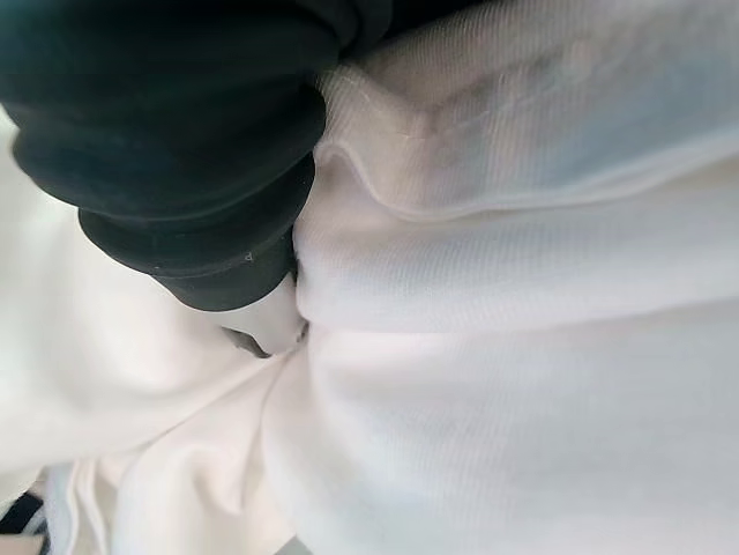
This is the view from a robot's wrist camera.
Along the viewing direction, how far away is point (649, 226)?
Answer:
6.5 centimetres
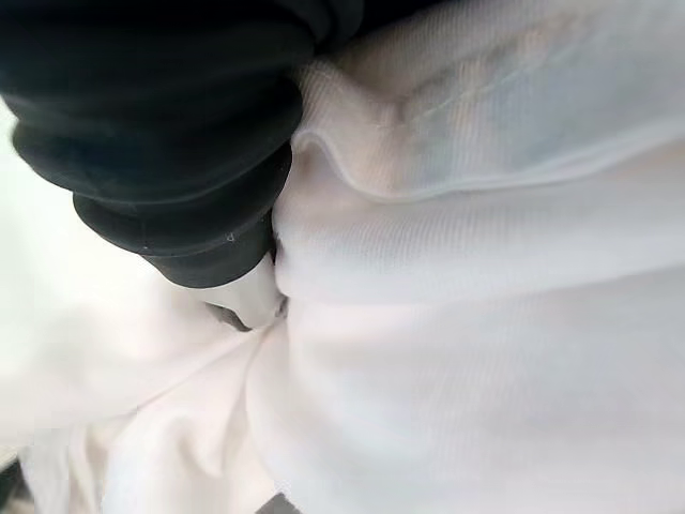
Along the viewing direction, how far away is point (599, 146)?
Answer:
7.0 centimetres
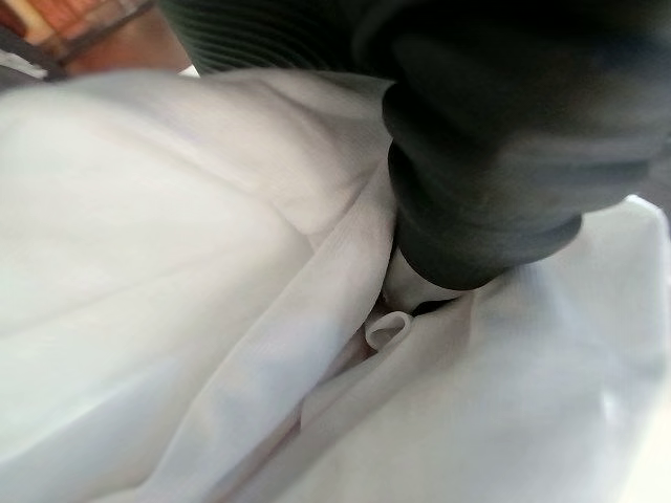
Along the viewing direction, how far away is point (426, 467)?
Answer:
7.6 centimetres
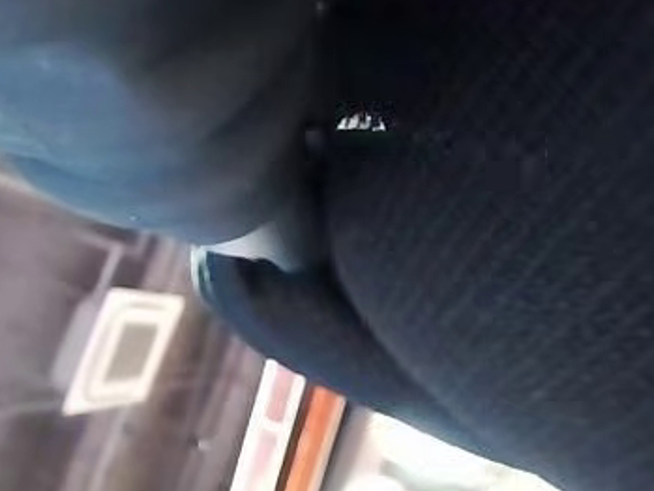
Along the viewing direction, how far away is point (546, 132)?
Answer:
6.9 centimetres
